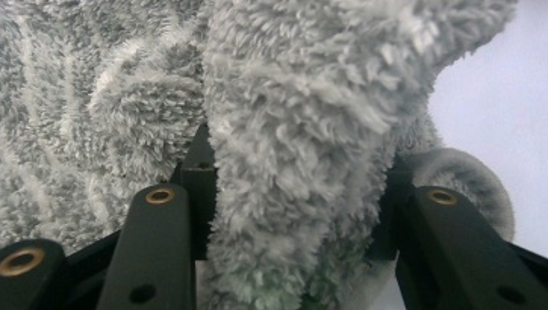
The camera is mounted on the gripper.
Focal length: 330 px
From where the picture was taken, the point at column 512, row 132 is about 146 mm away.
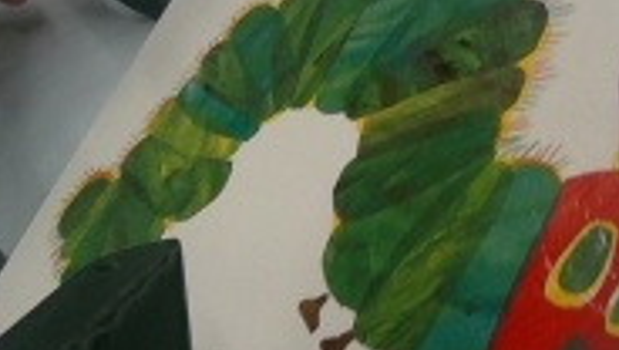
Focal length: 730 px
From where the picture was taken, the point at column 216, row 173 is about 170 mm away.
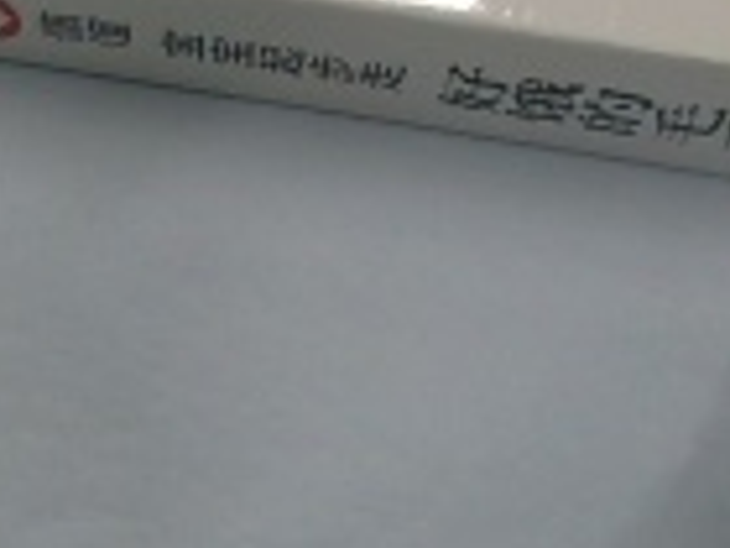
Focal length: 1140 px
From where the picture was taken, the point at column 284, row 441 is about 100 mm away.
